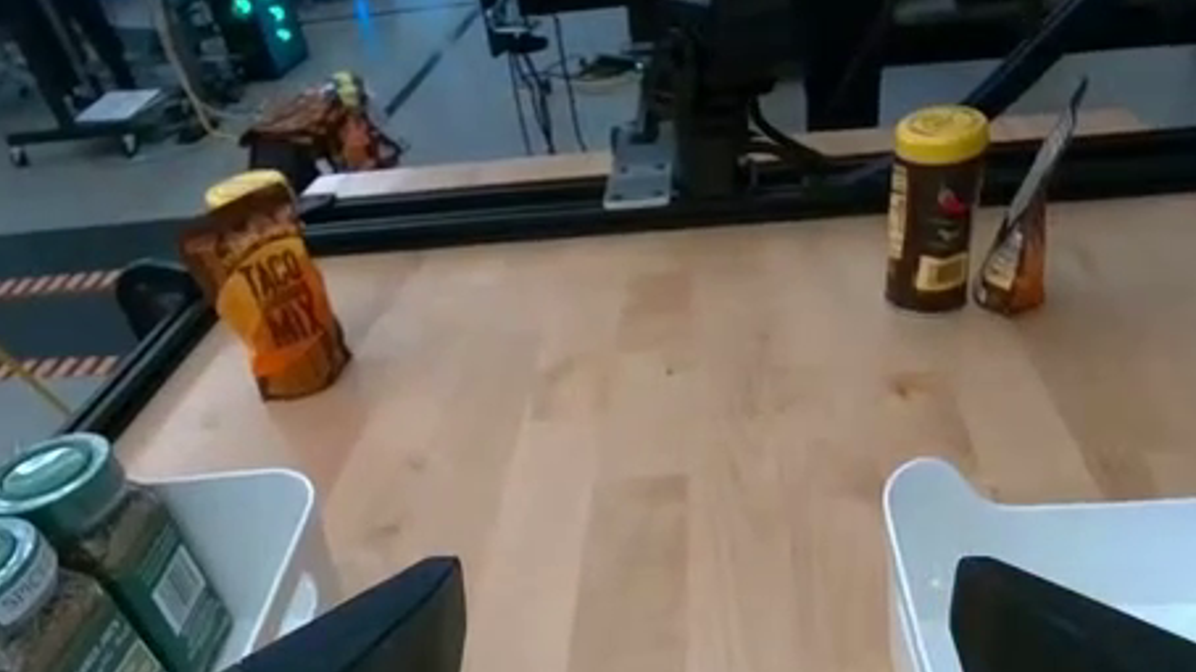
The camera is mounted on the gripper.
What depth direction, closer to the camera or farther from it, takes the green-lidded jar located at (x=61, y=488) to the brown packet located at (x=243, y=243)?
farther

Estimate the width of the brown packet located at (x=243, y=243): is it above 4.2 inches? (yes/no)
No.

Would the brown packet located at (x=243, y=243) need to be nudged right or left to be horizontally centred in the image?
right

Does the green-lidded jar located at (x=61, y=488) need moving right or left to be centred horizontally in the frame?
right

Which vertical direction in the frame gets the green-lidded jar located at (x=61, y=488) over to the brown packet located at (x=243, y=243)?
up

